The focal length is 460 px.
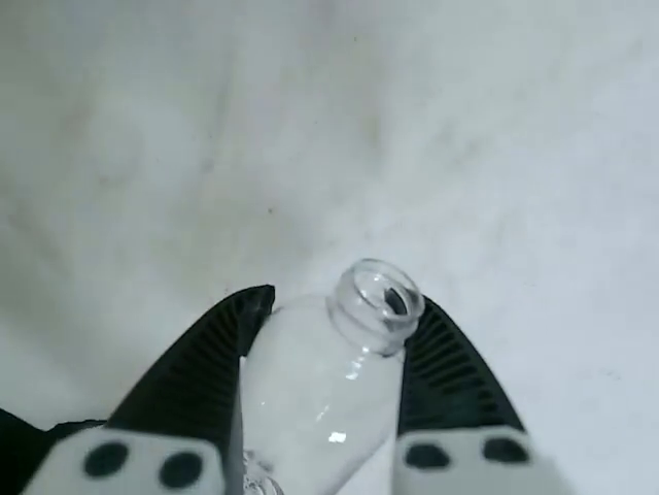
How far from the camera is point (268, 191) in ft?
0.535

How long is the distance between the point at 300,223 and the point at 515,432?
0.106 meters

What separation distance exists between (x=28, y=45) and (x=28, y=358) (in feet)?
0.508

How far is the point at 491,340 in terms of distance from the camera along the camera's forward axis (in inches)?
7.27

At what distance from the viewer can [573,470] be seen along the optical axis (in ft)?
0.721

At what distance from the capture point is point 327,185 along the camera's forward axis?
0.159 metres

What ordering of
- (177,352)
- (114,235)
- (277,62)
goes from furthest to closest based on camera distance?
(114,235) > (277,62) > (177,352)

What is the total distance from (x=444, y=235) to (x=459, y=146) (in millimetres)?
32

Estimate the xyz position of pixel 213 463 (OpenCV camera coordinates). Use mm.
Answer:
(-20, 34, 73)

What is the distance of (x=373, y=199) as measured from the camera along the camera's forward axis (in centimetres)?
15.9

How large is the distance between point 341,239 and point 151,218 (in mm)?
72

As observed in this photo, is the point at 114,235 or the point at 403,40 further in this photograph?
the point at 114,235

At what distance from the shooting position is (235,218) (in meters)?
0.171

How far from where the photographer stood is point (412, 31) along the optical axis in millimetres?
130

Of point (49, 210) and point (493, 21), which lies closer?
point (493, 21)

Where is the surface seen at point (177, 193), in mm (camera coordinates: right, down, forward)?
(-59, -20, 168)

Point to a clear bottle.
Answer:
(309,396)

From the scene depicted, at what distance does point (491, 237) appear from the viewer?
16.0cm
